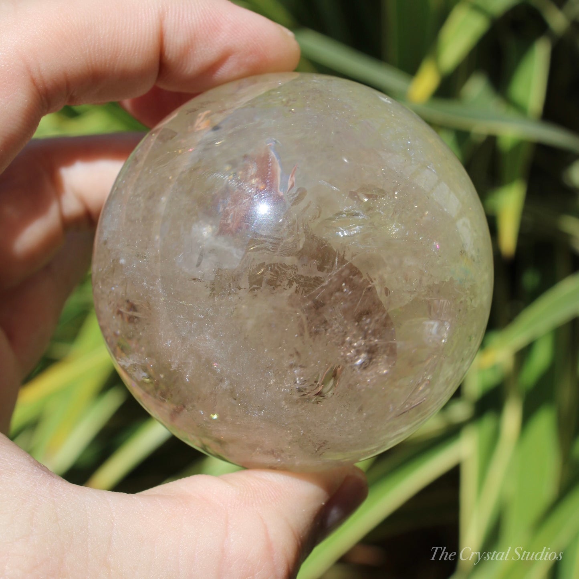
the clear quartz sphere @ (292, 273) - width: 6.6 cm
